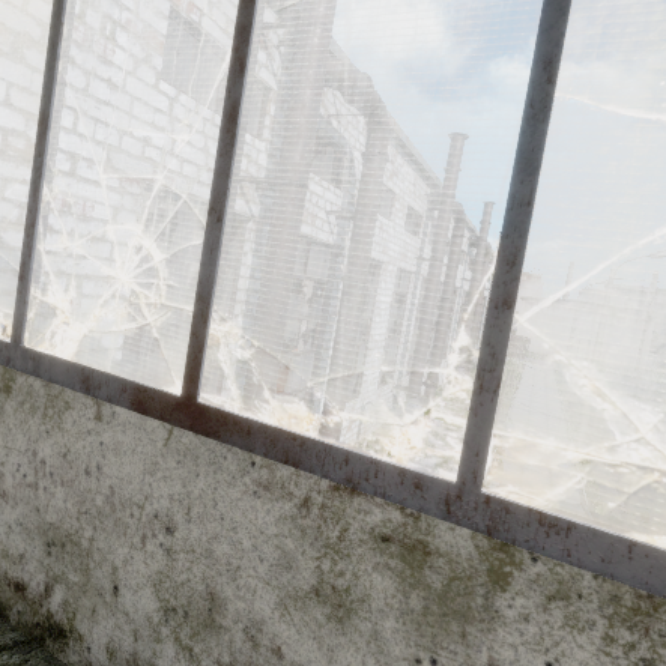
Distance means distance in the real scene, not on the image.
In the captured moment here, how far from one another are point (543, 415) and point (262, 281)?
1014 inches

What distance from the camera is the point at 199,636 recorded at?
1263mm

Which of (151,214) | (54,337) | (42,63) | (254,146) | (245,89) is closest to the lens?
(245,89)

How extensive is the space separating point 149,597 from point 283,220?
25.1ft

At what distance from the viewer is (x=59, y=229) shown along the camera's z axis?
5766mm

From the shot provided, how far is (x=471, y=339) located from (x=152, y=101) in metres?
33.6

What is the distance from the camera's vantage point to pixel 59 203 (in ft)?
18.7

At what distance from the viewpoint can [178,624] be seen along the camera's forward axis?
1.29 m

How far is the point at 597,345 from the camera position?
2696 cm

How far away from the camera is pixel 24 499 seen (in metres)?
1.52

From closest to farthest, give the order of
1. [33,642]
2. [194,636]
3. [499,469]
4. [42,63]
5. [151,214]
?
1. [194,636]
2. [33,642]
3. [42,63]
4. [499,469]
5. [151,214]

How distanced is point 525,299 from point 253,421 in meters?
75.1

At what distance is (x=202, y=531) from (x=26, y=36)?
6.02m

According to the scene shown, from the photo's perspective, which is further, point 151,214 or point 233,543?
point 151,214

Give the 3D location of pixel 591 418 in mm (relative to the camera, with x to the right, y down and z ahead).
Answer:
(16272, 5288, 31180)

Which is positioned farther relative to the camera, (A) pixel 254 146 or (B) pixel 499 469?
(B) pixel 499 469

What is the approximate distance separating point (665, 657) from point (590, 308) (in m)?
75.3

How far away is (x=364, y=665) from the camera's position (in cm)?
109

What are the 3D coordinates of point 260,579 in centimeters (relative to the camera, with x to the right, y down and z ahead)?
(-17, 59, 118)

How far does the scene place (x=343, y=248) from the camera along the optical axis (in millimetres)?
13916

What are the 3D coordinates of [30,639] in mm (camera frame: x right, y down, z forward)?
(-939, 945, 1523)

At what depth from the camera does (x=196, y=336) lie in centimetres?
124

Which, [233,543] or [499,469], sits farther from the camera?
[499,469]
